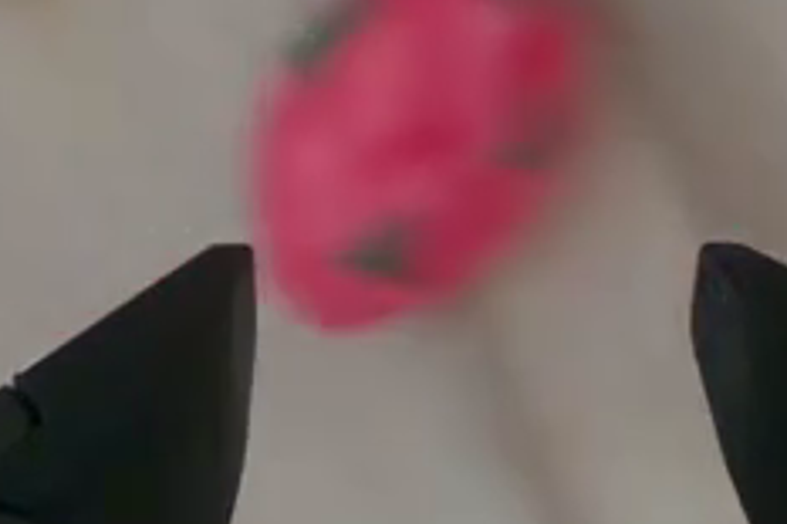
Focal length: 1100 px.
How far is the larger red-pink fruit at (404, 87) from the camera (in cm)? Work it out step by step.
Real size ≈ 4.6 cm
Edge pixels: (328, 5), (533, 225)
Size in pixels = √((533 − 328)² + (225 − 5)²) = 301 px
Depth = focal length × real size ÷ size in pixels = 1100 × 4.6 ÷ 301 = 16.8 cm
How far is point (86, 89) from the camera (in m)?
0.225
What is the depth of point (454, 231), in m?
0.160
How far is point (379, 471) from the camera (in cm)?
19.7
